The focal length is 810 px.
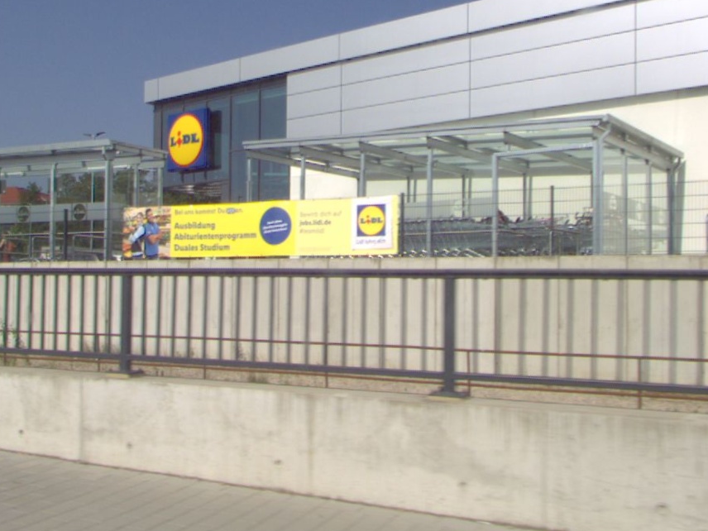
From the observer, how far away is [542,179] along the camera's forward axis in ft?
68.4

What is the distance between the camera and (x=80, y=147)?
57.4ft

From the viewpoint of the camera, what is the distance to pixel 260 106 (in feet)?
86.6

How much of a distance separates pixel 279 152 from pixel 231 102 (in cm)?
715

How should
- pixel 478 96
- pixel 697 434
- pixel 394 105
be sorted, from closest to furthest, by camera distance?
pixel 697 434
pixel 478 96
pixel 394 105

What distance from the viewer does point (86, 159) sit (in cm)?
1761

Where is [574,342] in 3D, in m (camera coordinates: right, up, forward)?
(3.42, -1.15, 13.13)

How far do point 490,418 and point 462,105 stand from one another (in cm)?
1313

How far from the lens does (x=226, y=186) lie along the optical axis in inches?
1069

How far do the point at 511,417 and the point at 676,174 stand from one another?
1074cm

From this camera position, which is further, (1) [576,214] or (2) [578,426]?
(1) [576,214]

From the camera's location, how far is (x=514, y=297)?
13506 millimetres

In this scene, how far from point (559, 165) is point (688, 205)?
10.1 ft

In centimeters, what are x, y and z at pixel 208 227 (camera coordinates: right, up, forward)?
(-291, 73, 1590)

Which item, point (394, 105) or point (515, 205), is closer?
point (515, 205)

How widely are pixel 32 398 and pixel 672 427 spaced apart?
22.9 feet

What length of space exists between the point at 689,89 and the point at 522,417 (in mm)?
11636

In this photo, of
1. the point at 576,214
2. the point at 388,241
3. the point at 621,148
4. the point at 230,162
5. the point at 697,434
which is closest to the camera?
the point at 697,434

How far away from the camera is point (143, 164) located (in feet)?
63.4

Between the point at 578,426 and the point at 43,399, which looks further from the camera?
the point at 578,426

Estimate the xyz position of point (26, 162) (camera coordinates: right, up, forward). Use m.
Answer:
(-7.56, 2.29, 18.13)

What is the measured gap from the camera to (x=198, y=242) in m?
16.0

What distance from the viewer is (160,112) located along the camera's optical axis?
29.3 metres
